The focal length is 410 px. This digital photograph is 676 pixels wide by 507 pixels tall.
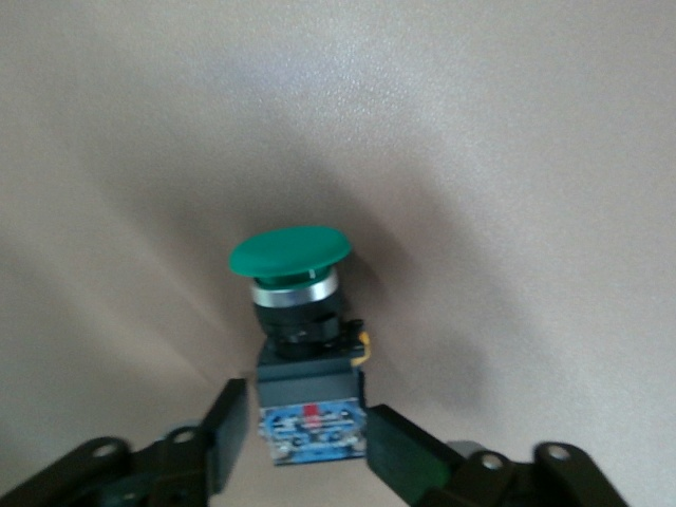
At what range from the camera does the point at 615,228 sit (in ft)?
0.488

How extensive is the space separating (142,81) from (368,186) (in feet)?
0.281

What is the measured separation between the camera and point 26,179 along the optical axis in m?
0.148

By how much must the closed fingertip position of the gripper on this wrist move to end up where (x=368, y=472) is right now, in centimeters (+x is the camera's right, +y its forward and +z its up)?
(2.3, 1.2, -3.4)

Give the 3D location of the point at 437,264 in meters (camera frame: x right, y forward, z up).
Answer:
(0.036, 0.153, -0.004)

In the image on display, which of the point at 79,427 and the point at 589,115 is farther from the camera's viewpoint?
the point at 79,427

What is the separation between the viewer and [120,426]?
0.566ft

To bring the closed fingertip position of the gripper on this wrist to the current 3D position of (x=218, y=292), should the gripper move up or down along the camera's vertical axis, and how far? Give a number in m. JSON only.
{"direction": "up", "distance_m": 0.046}

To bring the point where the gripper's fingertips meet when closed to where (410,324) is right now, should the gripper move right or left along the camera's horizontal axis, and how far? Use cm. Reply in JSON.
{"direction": "right", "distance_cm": 3.8}

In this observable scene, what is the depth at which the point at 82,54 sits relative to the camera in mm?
137

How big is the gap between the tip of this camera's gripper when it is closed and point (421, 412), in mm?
45

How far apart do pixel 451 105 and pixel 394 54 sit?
0.026 meters

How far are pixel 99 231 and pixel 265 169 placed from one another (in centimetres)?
6.7

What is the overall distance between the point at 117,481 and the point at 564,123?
0.174 m

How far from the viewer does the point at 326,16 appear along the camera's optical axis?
13.3cm

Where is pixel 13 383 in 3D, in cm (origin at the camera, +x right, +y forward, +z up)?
(-13.6, 16.8, -5.4)

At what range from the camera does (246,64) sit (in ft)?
0.450

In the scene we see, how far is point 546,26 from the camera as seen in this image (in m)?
0.133

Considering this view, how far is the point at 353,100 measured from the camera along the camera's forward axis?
0.139m

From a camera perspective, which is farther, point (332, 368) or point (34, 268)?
point (34, 268)

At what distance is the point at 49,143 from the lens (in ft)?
0.473

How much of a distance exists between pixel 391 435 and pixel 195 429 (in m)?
0.058

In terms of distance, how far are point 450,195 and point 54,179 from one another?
0.144m

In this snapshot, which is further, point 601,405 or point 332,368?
point 601,405

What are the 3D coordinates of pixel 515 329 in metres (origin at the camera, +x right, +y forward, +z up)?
(0.068, 0.159, -0.029)
